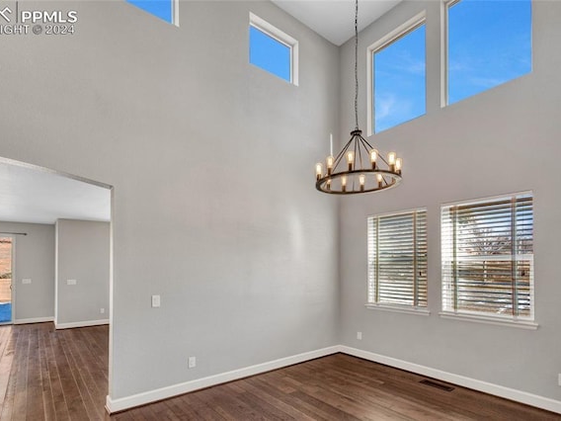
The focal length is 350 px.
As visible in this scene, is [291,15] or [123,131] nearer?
[123,131]

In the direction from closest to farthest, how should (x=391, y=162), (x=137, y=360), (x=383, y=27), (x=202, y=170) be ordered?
(x=391, y=162)
(x=137, y=360)
(x=202, y=170)
(x=383, y=27)

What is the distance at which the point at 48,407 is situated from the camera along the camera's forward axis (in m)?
3.64

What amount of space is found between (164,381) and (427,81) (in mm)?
5222

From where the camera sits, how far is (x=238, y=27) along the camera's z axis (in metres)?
4.96

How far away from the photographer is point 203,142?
4.47 m

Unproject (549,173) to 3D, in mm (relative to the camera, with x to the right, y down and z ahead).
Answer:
(2858, -394, 3800)

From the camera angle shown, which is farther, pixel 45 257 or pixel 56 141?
pixel 45 257

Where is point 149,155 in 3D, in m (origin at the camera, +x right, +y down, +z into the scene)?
(-1.51, -0.63, 3.96)

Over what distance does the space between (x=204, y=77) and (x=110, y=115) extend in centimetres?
141

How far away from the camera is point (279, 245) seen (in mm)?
5236

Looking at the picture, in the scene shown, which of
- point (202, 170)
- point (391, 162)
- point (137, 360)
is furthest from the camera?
point (202, 170)

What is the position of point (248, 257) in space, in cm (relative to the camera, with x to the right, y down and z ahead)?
(-45, 65, 483)

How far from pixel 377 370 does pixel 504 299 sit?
193 centimetres

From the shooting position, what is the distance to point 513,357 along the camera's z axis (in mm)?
3957

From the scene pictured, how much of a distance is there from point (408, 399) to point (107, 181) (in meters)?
4.07

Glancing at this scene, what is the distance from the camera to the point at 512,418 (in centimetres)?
353

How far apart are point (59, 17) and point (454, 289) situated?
213 inches

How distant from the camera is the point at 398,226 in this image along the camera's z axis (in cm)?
532

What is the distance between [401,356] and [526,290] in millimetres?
1909

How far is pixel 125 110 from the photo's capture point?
3.78m

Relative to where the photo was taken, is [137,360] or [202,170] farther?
[202,170]

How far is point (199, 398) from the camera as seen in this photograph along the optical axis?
12.9ft
